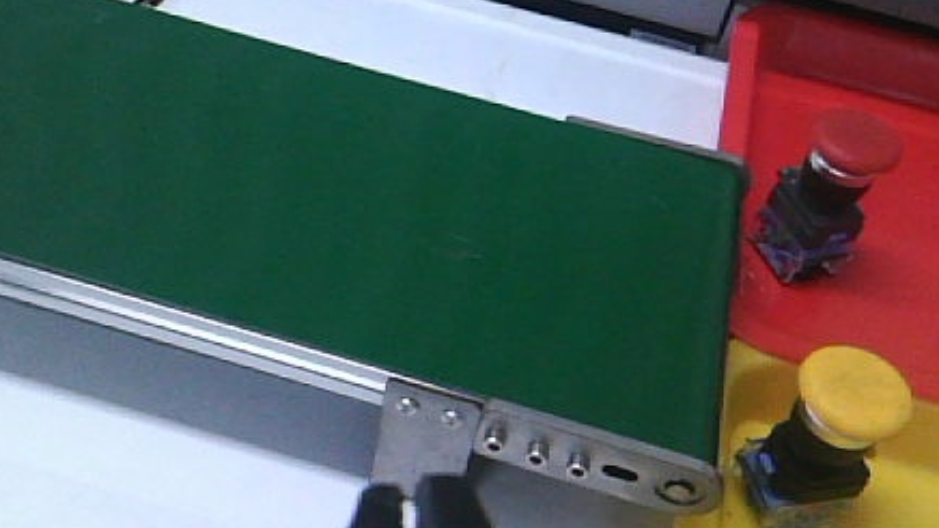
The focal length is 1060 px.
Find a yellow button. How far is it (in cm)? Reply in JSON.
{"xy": [858, 397], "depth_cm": 35.3}
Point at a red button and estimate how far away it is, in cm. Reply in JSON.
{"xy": [853, 139], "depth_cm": 44.2}
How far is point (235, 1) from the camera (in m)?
0.59
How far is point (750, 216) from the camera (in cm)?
51.5
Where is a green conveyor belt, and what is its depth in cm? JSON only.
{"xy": [438, 235], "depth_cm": 39.3}
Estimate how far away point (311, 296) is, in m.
0.37
